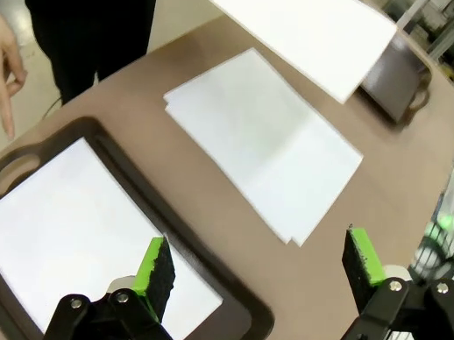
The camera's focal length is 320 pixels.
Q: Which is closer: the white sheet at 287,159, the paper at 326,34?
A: I'd say the paper.
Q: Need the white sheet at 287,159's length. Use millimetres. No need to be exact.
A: Approximately 311 millimeters.
